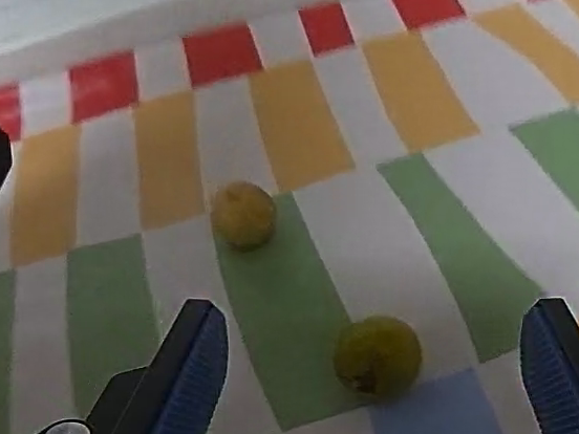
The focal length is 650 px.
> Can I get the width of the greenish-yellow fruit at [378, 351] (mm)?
28
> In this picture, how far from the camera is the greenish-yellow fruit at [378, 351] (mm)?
193
